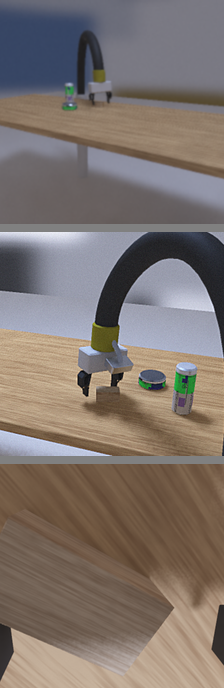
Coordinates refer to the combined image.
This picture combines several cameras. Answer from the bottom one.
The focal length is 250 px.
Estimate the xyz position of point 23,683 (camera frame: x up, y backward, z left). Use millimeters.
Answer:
(-60, -134, 49)

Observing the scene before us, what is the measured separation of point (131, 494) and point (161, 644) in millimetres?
81

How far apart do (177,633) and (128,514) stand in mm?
70

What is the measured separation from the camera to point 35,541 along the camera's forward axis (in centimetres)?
7.8

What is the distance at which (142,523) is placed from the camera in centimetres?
11.4

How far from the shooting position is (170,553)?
12.1 centimetres

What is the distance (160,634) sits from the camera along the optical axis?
0.446ft

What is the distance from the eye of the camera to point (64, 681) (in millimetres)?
137

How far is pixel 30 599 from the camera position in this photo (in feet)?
0.28

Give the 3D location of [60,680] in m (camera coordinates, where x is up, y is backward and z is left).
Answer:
(-0.059, -0.137, 0.029)

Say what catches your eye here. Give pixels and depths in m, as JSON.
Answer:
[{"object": "block", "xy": [68, 594], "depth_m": 0.086}]

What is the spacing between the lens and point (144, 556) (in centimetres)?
11.9

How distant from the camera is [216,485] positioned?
0.372 feet
